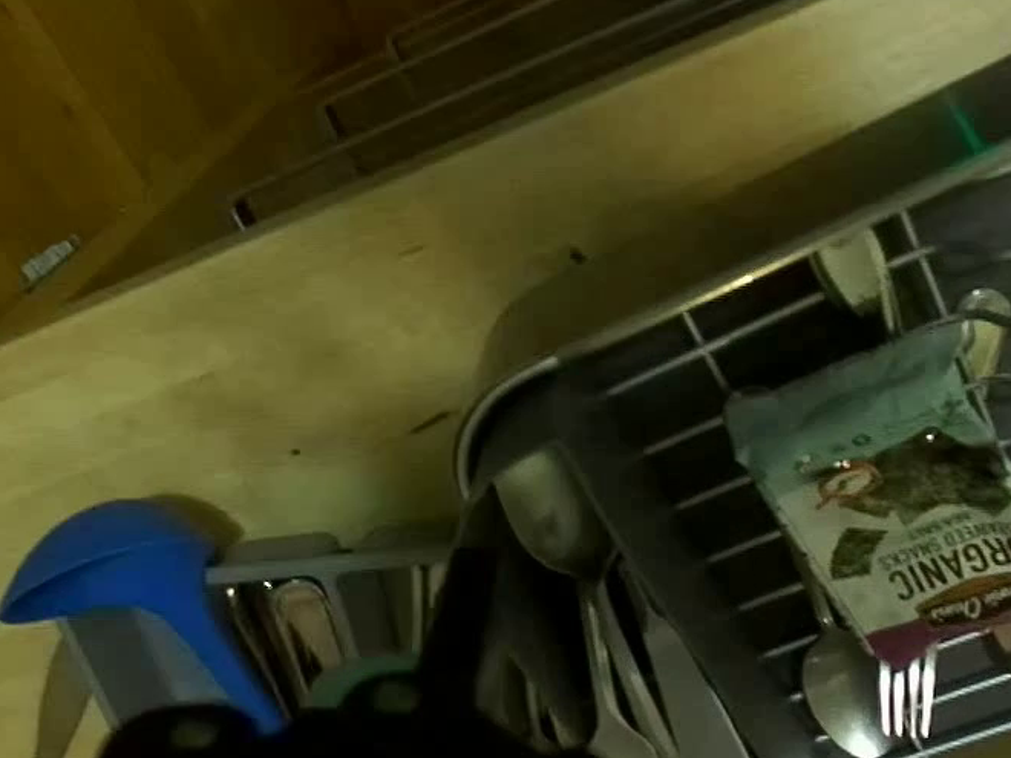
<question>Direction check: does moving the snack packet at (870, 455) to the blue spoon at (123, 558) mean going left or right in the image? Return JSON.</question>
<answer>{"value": "left"}</answer>
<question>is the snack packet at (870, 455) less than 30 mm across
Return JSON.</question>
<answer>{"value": false}</answer>
